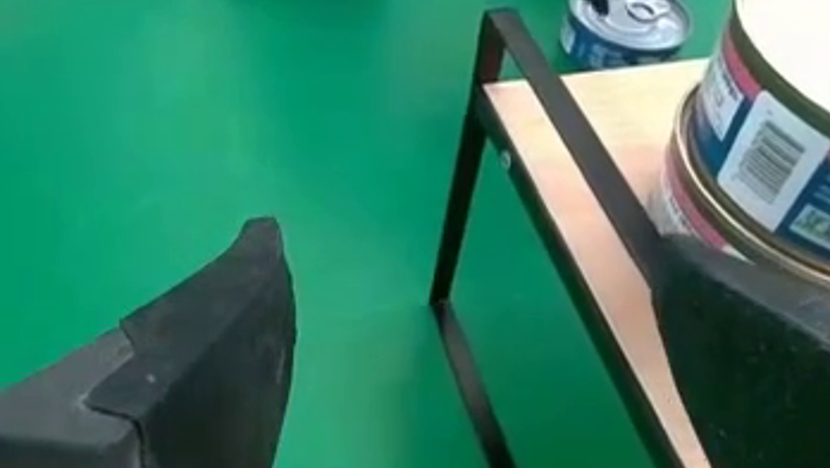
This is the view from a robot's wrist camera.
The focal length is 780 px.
- Should you shift left or right to be lined up with the silver-topped can at (630, 37)? Return JSON.
- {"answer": "right"}
- How much more must the gripper move forward for its fingers to be level with the silver-topped can at (630, 37) in millimeters? Return JSON.
- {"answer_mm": 405}
